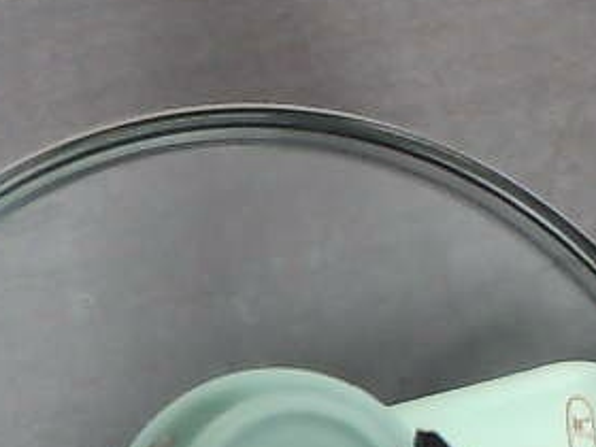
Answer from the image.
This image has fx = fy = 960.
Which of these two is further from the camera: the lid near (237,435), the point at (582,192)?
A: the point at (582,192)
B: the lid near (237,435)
A
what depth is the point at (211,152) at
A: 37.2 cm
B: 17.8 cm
B
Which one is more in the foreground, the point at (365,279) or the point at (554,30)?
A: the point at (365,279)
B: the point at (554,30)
A
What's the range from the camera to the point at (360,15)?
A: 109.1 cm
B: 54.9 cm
B
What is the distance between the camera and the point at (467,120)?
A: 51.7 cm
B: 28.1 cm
A
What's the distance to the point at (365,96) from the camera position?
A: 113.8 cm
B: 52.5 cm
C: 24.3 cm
B
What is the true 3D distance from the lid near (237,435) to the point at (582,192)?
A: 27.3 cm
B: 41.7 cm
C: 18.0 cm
B
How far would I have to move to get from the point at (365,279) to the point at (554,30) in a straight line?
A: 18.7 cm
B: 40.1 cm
A
